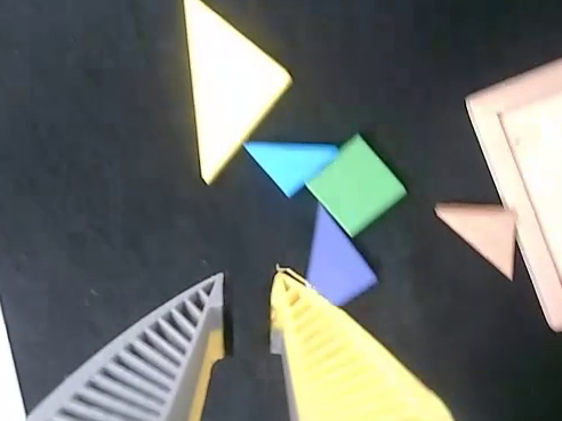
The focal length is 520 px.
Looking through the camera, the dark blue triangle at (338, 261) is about 26.0 cm away.
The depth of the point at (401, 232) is 26.4 cm.
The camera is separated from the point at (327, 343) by 10.7 cm.
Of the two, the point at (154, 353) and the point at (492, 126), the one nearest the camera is the point at (154, 353).
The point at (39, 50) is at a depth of 27.2 cm.
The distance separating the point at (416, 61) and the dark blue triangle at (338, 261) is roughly 10.4 cm.
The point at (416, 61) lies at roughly 25.3 cm from the camera.
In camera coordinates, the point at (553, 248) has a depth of 25.6 cm.
